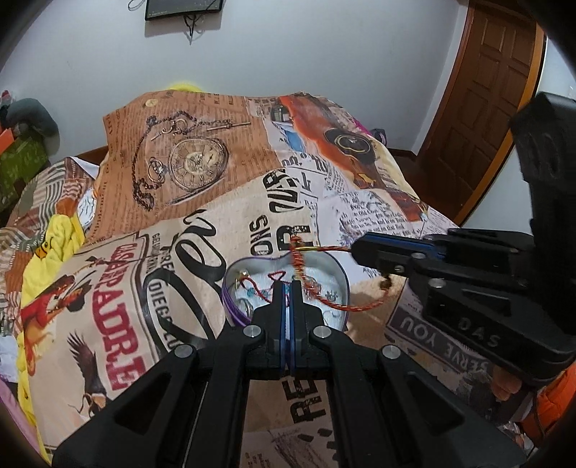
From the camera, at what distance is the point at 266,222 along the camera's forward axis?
0.240m

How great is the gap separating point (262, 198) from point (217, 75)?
1.153 meters

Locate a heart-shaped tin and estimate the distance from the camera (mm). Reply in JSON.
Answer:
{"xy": [336, 268], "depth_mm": 188}

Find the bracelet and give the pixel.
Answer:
(345, 307)

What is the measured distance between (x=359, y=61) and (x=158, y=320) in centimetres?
166.7

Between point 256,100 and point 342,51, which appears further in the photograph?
point 342,51

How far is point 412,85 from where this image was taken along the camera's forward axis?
1.334 meters

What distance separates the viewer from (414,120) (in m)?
1.637

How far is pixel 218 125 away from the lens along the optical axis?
0.447 m

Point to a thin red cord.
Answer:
(253, 284)

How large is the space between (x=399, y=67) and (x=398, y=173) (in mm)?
1333

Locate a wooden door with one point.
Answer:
(482, 94)

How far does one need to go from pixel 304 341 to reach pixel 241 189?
0.277m

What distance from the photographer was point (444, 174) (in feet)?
5.212

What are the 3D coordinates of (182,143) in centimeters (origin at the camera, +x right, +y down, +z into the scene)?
(-22.5, -18.6, 40.3)

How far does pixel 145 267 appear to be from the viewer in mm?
185

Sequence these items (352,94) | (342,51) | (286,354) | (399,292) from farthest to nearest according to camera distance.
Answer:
(352,94) → (342,51) → (399,292) → (286,354)

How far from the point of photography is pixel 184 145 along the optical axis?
0.406m

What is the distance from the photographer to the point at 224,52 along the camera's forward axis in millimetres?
871

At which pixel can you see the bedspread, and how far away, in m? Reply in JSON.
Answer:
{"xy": [251, 201], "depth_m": 0.269}

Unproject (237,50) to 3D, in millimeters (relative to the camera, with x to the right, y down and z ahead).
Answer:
(-283, -998, 889)

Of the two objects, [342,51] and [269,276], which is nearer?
[269,276]
